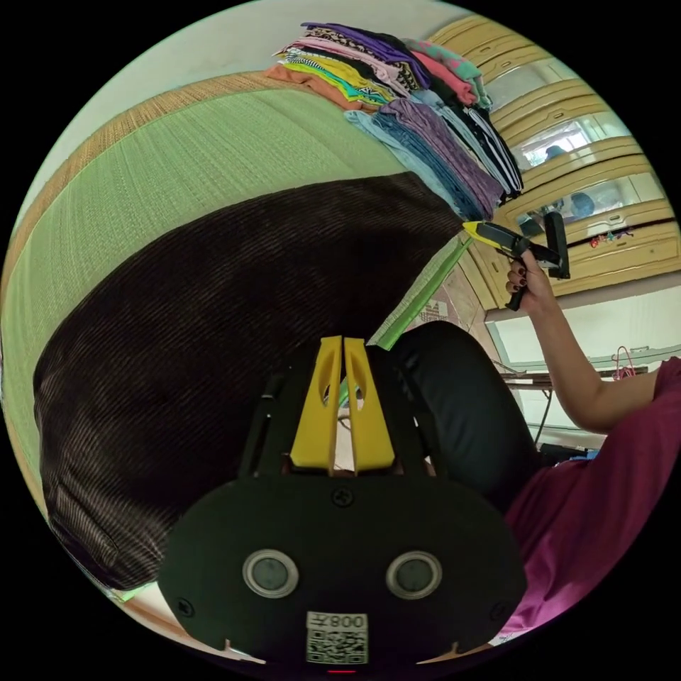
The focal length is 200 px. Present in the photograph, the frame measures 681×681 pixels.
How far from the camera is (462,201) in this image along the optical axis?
25.49 inches

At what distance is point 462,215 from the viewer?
69.4cm
